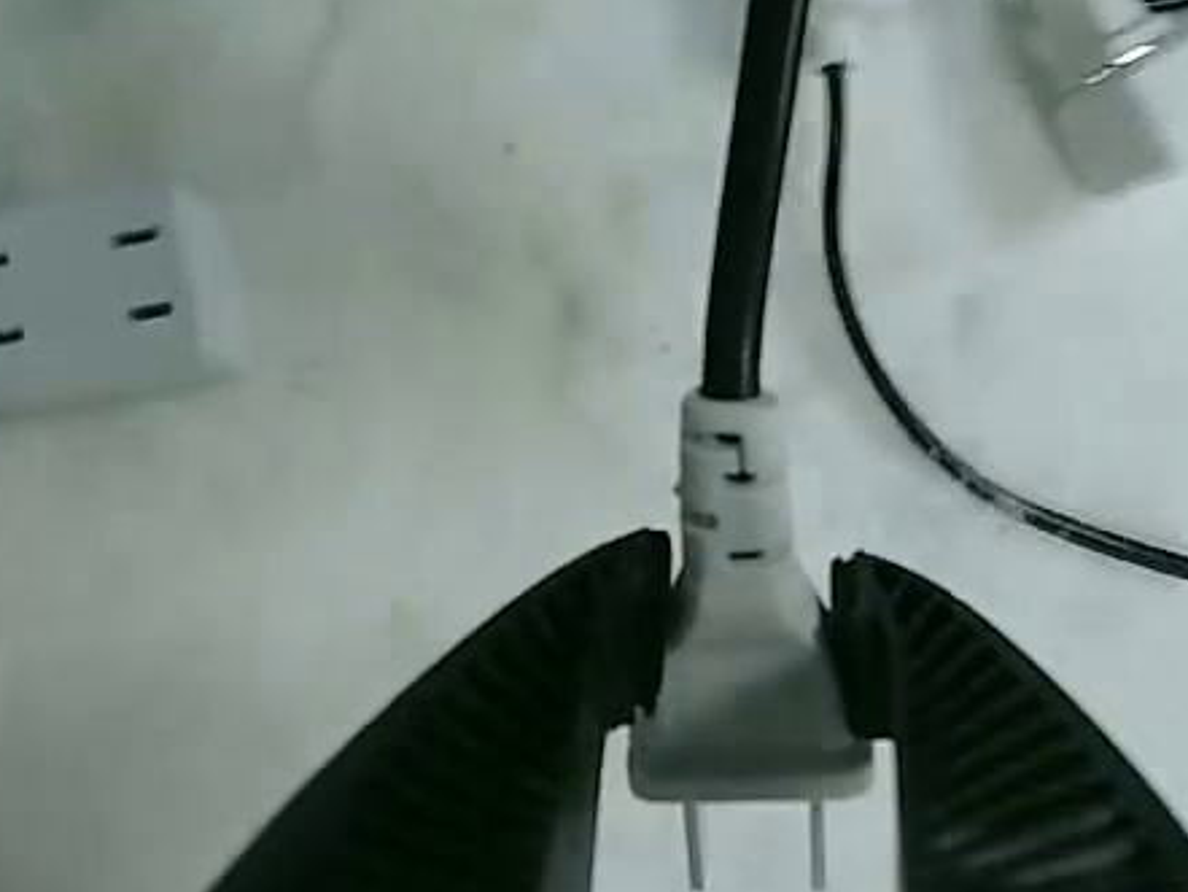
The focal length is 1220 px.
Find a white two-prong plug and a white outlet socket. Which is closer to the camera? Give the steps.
White two-prong plug: at (750, 707), depth ≈ 12.1 cm
White outlet socket: at (79, 295), depth ≈ 20.1 cm
Comparison: 12.1 < 20.1
Closer: white two-prong plug
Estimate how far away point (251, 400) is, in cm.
20.6
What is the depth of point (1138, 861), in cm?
8.6
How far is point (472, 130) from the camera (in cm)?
21.5
